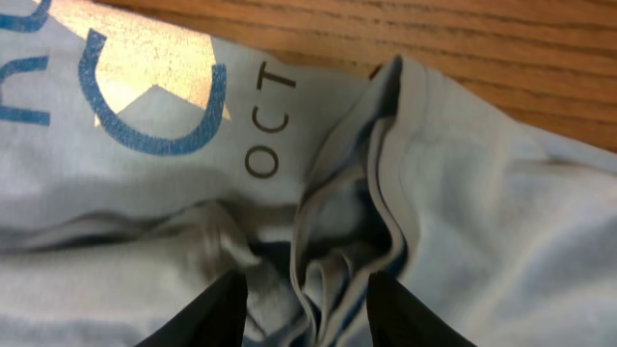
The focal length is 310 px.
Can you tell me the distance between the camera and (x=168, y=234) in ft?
0.416

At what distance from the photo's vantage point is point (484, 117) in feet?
0.394

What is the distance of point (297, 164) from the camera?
0.426 feet

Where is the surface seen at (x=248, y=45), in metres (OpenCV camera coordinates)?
(-0.023, -0.051, 0.126)

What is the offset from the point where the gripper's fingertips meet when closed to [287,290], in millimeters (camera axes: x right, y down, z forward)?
(-7, 14, 33)

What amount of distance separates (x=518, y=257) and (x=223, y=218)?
123 millimetres

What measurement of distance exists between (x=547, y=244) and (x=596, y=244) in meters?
0.021

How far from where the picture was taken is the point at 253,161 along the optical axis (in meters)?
0.130

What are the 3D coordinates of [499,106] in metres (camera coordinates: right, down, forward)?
(0.082, -0.028, 0.130)

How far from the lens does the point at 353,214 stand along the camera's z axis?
5.01 inches

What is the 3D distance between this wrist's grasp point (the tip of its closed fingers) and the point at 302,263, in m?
0.031

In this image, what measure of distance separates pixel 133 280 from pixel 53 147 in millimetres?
64

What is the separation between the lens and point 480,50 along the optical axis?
126mm

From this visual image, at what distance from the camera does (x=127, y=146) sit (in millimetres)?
129

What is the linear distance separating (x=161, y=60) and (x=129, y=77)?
0.048 feet

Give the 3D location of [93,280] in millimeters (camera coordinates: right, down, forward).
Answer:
(-83, 43, 121)

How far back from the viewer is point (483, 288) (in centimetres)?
12.9

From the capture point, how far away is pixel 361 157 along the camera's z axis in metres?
0.125

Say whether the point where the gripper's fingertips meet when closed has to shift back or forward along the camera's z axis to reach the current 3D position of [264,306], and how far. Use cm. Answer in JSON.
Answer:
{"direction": "forward", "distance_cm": 3.0}

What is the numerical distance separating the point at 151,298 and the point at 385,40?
137 mm

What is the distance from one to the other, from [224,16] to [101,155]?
0.076 metres

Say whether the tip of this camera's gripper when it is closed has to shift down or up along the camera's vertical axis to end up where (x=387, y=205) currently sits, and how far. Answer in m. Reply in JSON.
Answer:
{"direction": "up", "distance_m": 0.022}
